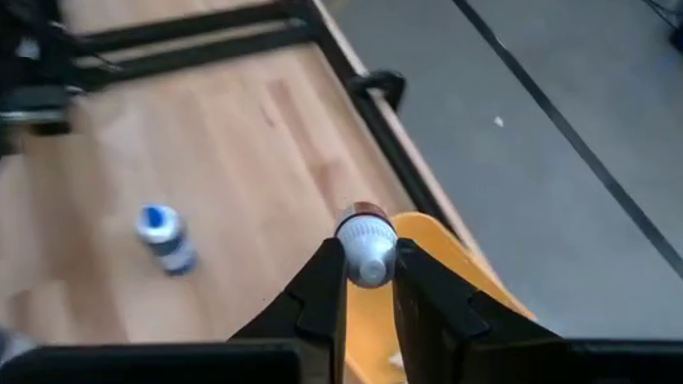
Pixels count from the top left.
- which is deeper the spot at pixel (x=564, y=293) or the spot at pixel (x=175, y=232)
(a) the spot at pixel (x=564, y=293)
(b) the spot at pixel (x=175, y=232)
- a
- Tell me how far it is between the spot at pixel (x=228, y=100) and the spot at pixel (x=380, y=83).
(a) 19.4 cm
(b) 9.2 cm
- a
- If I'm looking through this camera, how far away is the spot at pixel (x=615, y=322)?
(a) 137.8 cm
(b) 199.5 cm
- a
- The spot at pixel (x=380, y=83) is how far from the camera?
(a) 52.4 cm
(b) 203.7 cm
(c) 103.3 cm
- a
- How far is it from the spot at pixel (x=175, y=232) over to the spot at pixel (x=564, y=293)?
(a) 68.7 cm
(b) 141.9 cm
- b
